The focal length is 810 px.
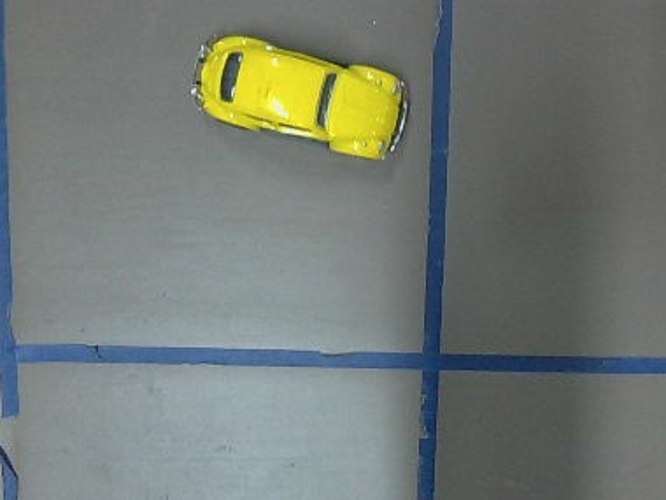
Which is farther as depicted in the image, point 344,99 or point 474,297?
point 474,297

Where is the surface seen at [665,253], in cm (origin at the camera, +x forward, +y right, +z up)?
(45.4, 19.2, -0.2)

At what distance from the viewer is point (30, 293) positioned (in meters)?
0.483

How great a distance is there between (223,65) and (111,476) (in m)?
0.246

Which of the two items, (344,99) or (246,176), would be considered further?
(246,176)

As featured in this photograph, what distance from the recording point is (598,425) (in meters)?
0.465

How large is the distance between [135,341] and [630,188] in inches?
11.68

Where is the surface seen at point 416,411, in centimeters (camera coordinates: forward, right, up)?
(47.2, 4.9, -9.5)

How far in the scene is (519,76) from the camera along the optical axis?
45.1 centimetres

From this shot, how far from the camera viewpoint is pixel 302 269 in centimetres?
47.0

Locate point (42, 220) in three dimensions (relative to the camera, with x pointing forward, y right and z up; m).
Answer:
(0.478, -0.161, 0.016)

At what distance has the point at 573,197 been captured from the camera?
45.5 centimetres

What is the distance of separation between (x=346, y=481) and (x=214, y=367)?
0.336ft

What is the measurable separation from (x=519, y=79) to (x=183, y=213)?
0.203 metres

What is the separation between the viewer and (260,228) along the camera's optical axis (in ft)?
1.542

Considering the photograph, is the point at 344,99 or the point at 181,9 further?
the point at 181,9

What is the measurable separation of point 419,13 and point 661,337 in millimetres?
232

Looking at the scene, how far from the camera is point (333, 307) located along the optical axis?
0.471 m

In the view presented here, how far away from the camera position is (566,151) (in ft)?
1.486

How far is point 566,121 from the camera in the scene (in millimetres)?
452
